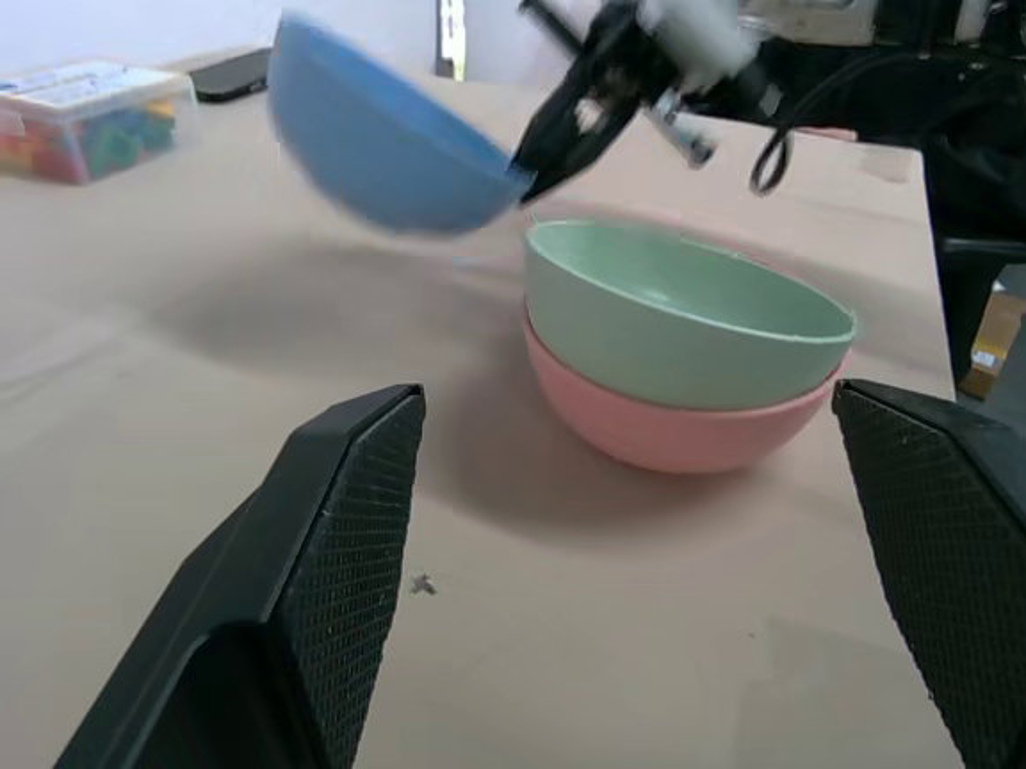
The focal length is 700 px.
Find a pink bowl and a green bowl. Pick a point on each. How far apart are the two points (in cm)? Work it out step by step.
Pink bowl: at (579, 403), depth ≈ 26.9 cm
Green bowl: at (670, 319), depth ≈ 23.5 cm
Difference in the image plane ≈ 4.3 cm
Depth difference = 26.9 − 23.5 = 3.4 cm
Straight-line distance = √(difference in the image plane² + depth difference²) = √(4.3² + 3.4²) = 5.5 cm
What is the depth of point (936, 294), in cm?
46.3
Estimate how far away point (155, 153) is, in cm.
58.2
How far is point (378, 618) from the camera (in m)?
0.079
